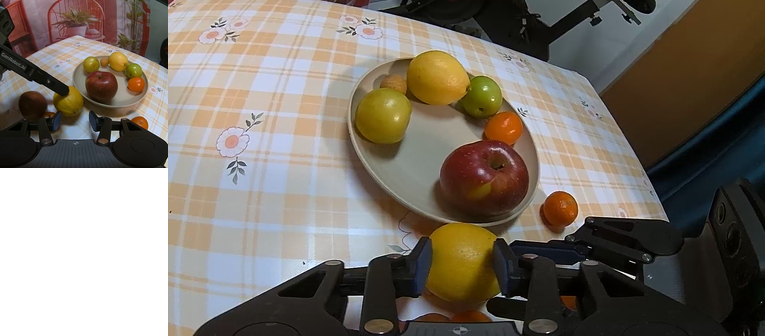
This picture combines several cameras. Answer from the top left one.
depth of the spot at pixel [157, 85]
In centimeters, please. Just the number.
22.9
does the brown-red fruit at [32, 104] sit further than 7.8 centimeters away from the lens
Yes
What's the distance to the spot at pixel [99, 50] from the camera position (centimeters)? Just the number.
40.5
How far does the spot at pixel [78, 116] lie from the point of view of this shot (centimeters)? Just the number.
18.5
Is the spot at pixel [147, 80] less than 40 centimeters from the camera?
Yes
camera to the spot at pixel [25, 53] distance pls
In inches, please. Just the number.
24.7
